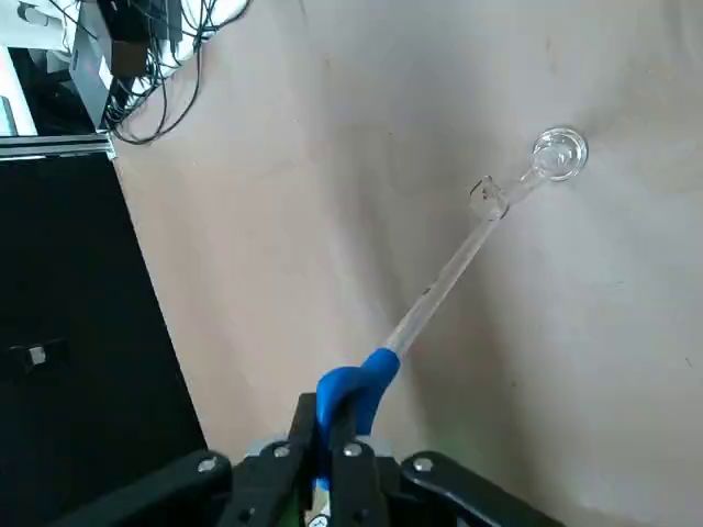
[INFO] far object point 469,182 vs point 629,132: point 469,182
[INFO] far object point 672,102 vs point 63,482: point 63,482
[INFO] far object point 258,282 vs point 618,272: point 258,282
[INFO] depth to point 54,396 (centimetres): 110.4
[INFO] straight-line distance point 469,182 to point 54,396 (centimetres): 117.4
